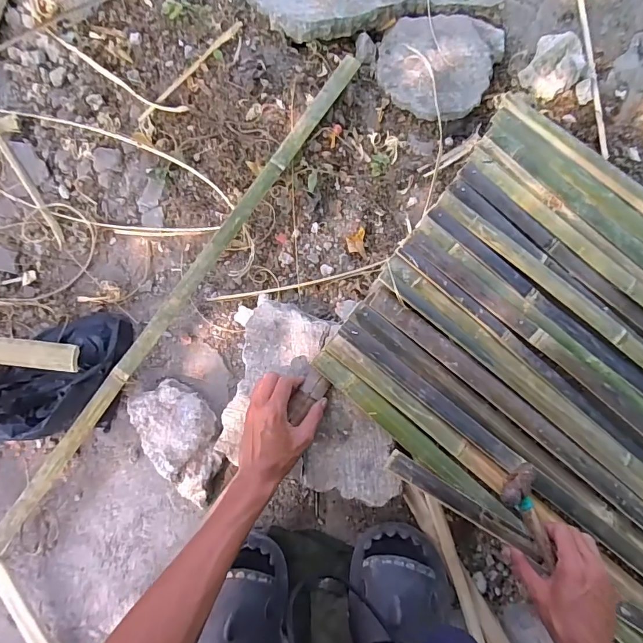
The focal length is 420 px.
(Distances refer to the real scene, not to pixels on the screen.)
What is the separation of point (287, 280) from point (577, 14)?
0.743 m

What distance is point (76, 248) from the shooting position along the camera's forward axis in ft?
2.340

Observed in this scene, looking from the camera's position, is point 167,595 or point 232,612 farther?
point 232,612

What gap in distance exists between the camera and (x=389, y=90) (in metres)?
0.727

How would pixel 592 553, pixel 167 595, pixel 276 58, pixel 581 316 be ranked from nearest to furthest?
1. pixel 167 595
2. pixel 592 553
3. pixel 581 316
4. pixel 276 58

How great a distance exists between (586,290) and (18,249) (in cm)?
91.0

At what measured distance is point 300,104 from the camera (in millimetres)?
697

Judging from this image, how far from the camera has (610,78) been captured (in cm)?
76.1

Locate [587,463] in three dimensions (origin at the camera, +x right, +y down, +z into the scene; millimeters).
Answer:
(369, 197, 560)

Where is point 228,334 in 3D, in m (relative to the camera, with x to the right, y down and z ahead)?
(-0.150, 0.022, 0.684)

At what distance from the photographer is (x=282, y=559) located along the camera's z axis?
1.959ft

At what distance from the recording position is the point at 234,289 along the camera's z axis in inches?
27.71

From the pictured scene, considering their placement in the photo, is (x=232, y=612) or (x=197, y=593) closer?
(x=197, y=593)

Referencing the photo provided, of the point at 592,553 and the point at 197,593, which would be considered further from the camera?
the point at 592,553

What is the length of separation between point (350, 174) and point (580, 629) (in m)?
0.683

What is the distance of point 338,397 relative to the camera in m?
0.597

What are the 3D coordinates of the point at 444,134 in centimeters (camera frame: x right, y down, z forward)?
(21.1, -32.0, 72.7)

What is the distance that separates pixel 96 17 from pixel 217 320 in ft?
1.834

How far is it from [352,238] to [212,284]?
0.243 meters

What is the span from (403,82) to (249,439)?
0.633 metres

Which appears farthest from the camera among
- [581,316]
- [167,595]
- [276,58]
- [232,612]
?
[276,58]

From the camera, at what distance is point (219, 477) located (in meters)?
0.633

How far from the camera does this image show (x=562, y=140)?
0.683 meters
